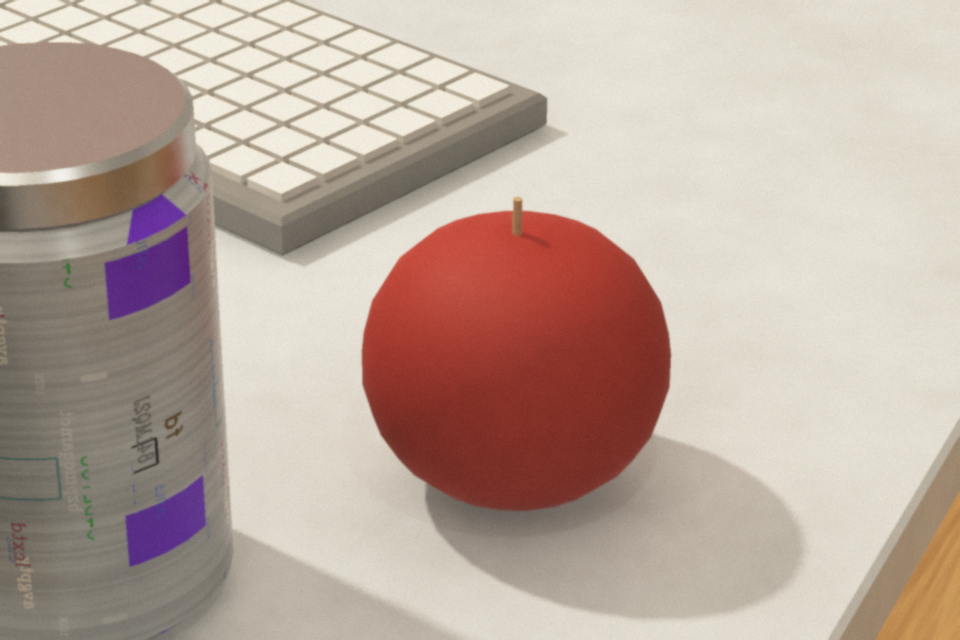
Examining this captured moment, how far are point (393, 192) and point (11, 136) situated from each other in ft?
0.90

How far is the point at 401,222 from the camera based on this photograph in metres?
0.85

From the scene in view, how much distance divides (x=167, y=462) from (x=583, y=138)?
316 mm

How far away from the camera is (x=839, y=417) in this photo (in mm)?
742

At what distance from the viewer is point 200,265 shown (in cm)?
61.3

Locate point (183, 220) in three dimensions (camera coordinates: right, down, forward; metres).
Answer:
(-0.069, -0.023, 0.600)

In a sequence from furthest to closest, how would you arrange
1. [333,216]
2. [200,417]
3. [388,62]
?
[388,62] > [333,216] > [200,417]

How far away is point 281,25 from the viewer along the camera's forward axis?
3.100 ft

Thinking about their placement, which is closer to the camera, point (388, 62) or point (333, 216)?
point (333, 216)

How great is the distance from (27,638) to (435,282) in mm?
138

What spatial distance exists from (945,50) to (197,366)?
437mm

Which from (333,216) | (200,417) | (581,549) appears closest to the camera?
(200,417)

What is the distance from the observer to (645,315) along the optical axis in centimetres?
67.4

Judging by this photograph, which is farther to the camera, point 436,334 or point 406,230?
point 406,230

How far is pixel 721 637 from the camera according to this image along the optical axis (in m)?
0.65

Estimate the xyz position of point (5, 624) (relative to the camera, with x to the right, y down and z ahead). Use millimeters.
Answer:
(-117, 75, 632)

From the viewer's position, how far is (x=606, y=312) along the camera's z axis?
0.66 meters

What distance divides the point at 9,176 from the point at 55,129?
2.4cm

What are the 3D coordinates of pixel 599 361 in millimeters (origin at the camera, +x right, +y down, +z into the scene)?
(31, 11, 659)

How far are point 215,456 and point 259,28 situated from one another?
0.33 m

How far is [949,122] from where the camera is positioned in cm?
91.2

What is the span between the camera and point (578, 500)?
705 mm
